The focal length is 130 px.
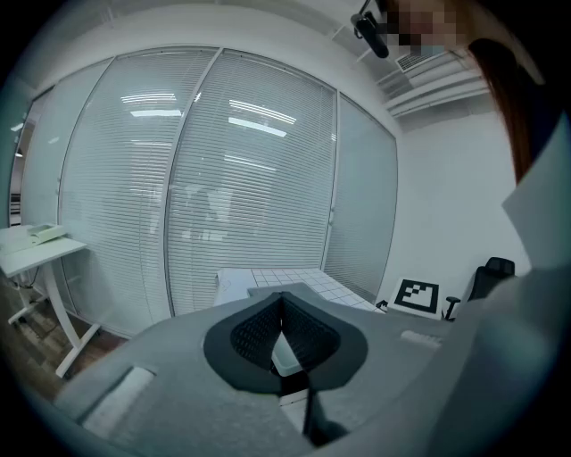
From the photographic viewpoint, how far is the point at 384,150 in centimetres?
115.9

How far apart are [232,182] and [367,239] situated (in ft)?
4.001

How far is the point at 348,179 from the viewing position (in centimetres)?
99.4

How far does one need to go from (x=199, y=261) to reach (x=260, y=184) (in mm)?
577

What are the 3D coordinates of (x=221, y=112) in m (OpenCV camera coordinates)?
(-0.385, -0.698, 0.629)

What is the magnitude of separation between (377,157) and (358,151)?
31.9 cm

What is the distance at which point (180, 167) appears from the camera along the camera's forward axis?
60.3 centimetres

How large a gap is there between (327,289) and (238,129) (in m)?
1.014

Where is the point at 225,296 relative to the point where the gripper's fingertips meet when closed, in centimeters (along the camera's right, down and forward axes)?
(-23.1, 20.7, 33.7)

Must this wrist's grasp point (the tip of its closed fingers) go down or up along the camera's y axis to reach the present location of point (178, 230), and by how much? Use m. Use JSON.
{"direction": "up", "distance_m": 0.034}

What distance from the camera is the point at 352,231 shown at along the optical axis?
3.516ft

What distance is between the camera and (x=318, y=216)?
3.076 feet

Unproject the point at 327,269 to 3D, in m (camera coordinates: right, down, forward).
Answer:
(0.341, 0.334, 1.020)

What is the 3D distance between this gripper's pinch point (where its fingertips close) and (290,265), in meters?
0.820

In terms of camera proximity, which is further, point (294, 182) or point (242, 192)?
point (294, 182)

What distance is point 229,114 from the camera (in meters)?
0.647

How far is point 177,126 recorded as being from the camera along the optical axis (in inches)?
21.39

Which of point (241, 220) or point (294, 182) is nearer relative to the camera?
point (241, 220)

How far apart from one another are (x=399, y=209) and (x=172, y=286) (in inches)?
87.75

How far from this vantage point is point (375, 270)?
1295mm

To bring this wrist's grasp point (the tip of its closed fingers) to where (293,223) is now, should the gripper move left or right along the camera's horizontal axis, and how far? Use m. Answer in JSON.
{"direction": "right", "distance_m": 0.045}

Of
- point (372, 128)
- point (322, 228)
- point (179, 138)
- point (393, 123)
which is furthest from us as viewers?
point (393, 123)

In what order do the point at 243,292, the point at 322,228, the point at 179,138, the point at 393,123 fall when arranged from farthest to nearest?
the point at 393,123
the point at 322,228
the point at 179,138
the point at 243,292

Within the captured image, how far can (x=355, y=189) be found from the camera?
3.388ft

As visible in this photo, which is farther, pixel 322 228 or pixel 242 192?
pixel 322 228

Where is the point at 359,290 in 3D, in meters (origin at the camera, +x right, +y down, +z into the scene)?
(0.788, 0.666, 1.235)

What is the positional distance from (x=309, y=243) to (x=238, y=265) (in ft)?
1.615
